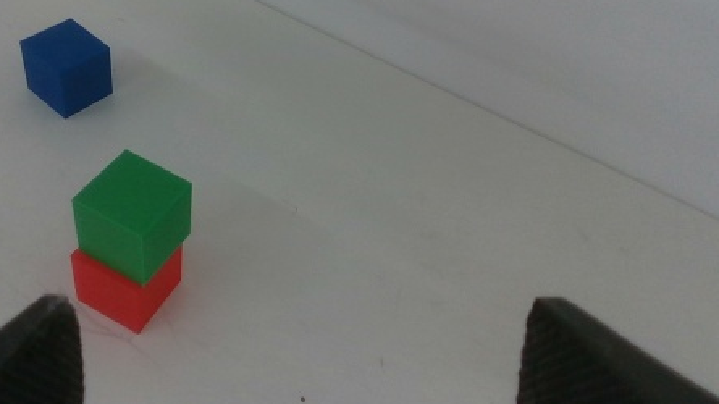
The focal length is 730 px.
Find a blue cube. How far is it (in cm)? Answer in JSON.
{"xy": [67, 62], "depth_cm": 59.7}
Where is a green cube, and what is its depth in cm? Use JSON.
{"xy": [131, 206], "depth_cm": 42.8}
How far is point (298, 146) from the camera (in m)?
0.63
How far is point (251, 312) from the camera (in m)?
0.51
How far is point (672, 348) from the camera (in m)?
0.53
